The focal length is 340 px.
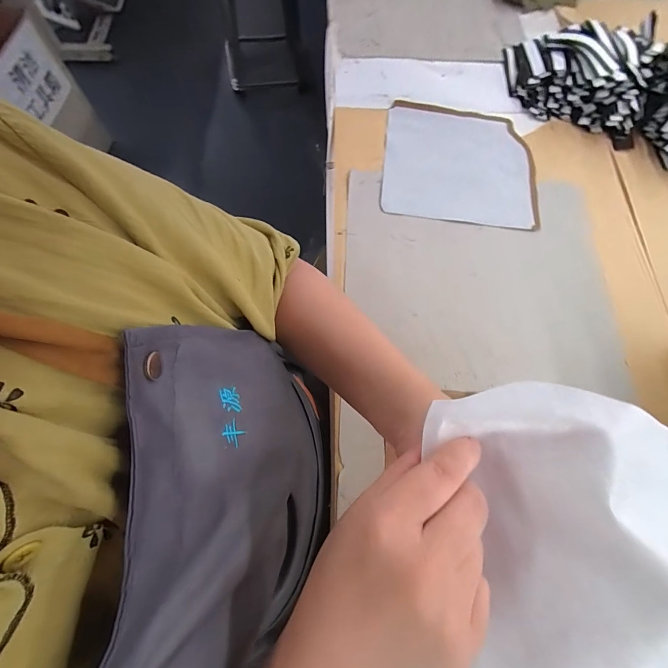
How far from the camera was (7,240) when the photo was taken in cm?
13.8

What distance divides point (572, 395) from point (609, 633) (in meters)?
0.12

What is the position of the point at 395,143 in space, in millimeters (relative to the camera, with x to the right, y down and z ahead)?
(100, -307, 547)

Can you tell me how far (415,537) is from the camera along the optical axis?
0.15m

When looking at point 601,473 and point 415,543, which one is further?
point 601,473

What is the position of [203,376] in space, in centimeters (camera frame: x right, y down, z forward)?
(-7.9, 2.6, 20.5)

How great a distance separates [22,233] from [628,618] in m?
0.34

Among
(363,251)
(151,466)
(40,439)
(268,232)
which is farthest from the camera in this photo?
(363,251)

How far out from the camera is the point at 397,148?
1.785 ft

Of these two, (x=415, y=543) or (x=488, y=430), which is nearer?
(x=415, y=543)

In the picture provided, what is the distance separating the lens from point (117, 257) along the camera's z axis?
0.546 feet

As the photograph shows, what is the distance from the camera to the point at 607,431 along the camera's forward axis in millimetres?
182

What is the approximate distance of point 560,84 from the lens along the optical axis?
55.0 centimetres

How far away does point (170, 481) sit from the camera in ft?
0.58

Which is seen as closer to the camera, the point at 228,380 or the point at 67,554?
the point at 67,554

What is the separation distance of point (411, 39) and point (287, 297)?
73.4 cm

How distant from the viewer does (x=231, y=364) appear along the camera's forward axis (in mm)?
229

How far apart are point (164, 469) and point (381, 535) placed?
4.35 inches

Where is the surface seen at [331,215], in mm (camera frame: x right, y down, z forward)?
(-3, -177, 508)

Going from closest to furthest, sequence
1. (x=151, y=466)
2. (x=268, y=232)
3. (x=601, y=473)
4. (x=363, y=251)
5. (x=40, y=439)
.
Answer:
(x=40, y=439)
(x=151, y=466)
(x=601, y=473)
(x=268, y=232)
(x=363, y=251)

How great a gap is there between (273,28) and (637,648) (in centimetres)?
216.0

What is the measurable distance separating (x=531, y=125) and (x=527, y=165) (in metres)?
0.10

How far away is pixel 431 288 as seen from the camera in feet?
1.50
